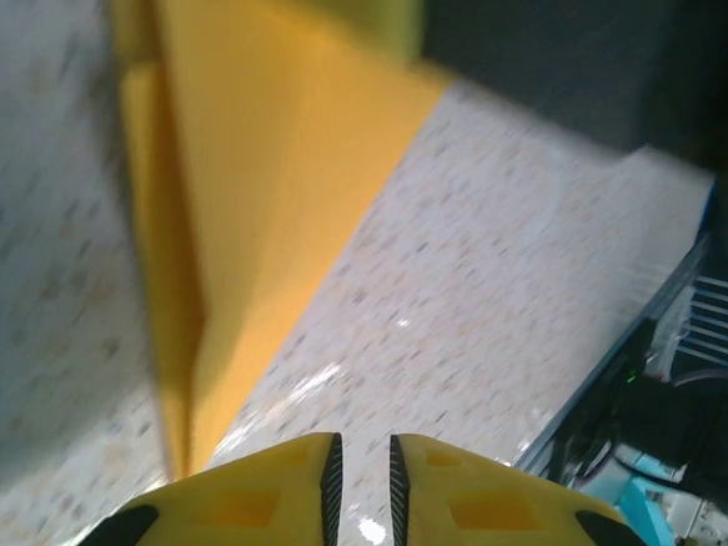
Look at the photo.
1. Quick one: depth of the spot at pixel x=460, y=229? Roughly is fine.
171 millimetres
2. Report the depth value at the spot at pixel x=540, y=312. Roughly is fine.
254 millimetres
3. Check if the spot at pixel x=526, y=306 is closer to camera than the spot at pixel x=517, y=489. (Y/N)
N
